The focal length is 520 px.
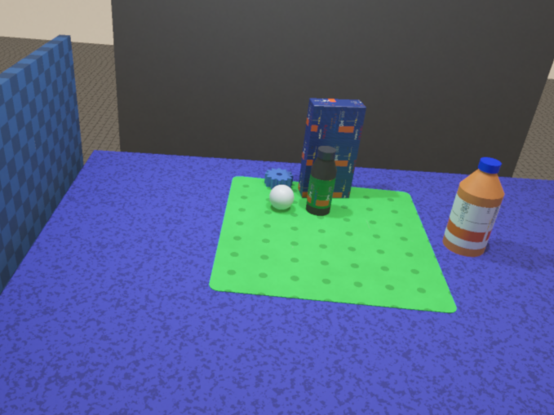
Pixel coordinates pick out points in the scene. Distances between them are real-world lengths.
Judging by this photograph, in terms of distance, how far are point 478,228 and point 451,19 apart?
2.072ft

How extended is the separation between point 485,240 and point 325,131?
1.034 ft

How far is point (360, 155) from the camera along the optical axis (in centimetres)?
139.2

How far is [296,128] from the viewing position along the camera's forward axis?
1347 mm

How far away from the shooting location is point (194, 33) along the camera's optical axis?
1220 millimetres

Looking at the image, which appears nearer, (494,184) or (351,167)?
(494,184)

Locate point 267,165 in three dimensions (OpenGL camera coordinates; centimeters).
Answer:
(-2.0, 8.5, -107.3)

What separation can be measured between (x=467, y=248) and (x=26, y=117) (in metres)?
0.710

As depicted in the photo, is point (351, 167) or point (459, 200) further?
point (351, 167)

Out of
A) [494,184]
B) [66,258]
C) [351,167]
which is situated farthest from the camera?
[351,167]

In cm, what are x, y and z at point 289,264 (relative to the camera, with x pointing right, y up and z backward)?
(1.8, -8.5, -77.6)

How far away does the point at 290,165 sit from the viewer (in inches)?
42.81

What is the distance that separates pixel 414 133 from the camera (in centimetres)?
136.8

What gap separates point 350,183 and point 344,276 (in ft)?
0.816

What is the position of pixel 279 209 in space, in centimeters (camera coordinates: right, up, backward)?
(0.4, -0.3, -90.7)

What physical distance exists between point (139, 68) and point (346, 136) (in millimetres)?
603

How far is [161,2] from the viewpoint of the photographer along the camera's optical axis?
118.4 cm

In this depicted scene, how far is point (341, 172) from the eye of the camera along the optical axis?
947 mm

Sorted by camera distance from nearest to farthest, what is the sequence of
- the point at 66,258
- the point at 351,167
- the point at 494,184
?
the point at 66,258 < the point at 494,184 < the point at 351,167

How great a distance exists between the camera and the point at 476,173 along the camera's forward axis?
31.78 inches

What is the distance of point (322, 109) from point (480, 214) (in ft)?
0.985

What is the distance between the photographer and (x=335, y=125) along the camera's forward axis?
0.899m
